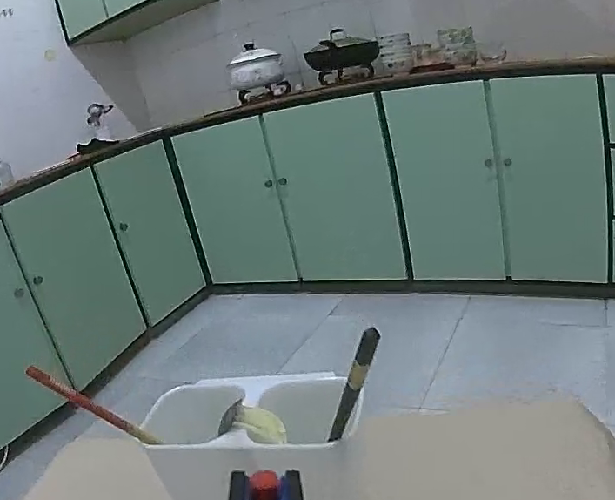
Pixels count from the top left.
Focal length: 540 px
Query: From the camera, how far is the spot at (481,54)? Tell me briefly.
Result: The distance between the lens and the spot at (481,54) is 192 cm.
Query: How long would a straight line from the spot at (481,54) to the spot at (172,266) be? Tell me briefly.
Result: The distance of the spot at (481,54) from the spot at (172,266) is about 152 cm.
Query: Answer this for the image: the spot at (445,284) closer to the camera than the spot at (238,464)? True or false?
Result: false
Query: What's the camera depth reading for the spot at (94,226)? Tell me briefly.
Result: The camera sees the spot at (94,226) at a depth of 181 cm.
Query: Tell me how far into the scene the spot at (521,132) sits, measured from the camera. Tell me briefly.
Result: From where the picture was taken, the spot at (521,132) is about 158 cm away.
Query: the camera and the spot at (284,52) less than 500 cm apart? True or false?
Result: true
Query: the camera and the spot at (172,266) more than 100 cm apart? True or false?
Result: true
